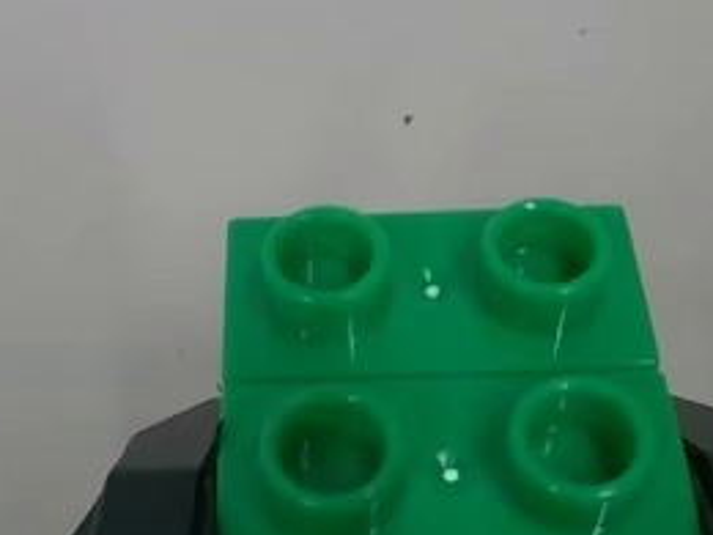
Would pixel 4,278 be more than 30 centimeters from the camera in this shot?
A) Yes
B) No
B
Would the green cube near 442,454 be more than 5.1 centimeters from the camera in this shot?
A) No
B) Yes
B
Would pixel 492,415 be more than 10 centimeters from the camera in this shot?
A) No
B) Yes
A
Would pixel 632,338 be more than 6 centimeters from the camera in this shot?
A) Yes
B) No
A
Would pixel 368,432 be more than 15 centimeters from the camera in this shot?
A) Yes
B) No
B
